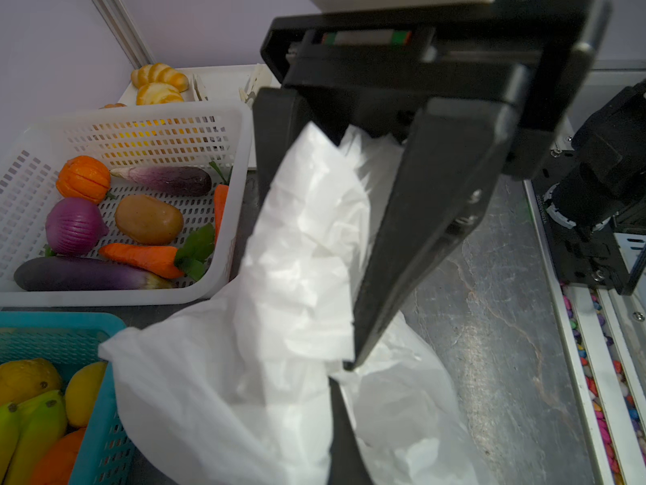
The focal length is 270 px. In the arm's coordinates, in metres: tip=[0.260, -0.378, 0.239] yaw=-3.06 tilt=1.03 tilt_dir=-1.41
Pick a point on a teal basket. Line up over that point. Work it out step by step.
Teal basket: pixel (0, 337)
Where the gripper would land: (339, 412)
Error right in the image: about -0.328 m
Error up in the image: about 0.061 m
Image right, in the arm's axes = (cos(yaw), sin(yaw)) = (cos(-3.06), sin(-3.06)) = (-0.997, -0.082)
Image up, in the arm's axes = (-sin(yaw), cos(yaw)) = (0.082, -0.997)
Move = error right * image right + error up * image up = -0.328 * (-0.997, -0.082) + 0.061 * (0.082, -0.997) = (0.332, -0.034) m
New position = tip + move = (0.260, -0.378) + (0.332, -0.034) = (0.592, -0.412) m
Length of the move = sqrt(0.332^2 + (-0.034)^2) = 0.334 m
Lined up to begin with (within 0.02 m)? 0.334 >= 0.02, so no
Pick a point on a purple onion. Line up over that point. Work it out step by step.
Purple onion: pixel (75, 228)
Where the gripper would land: (339, 412)
Error right in the image: about -0.328 m
Error up in the image: about 0.194 m
Image right, in the arm's axes = (cos(yaw), sin(yaw)) = (cos(-3.06), sin(-3.06)) = (-0.997, -0.082)
Image up, in the arm's axes = (-sin(yaw), cos(yaw)) = (0.082, -0.997)
Move = error right * image right + error up * image up = -0.328 * (-0.997, -0.082) + 0.194 * (0.082, -0.997) = (0.343, -0.167) m
New position = tip + move = (0.260, -0.378) + (0.343, -0.167) = (0.603, -0.545) m
Length of the move = sqrt(0.343^2 + (-0.167)^2) = 0.381 m
Lined up to begin with (within 0.02 m)? 0.381 >= 0.02, so no
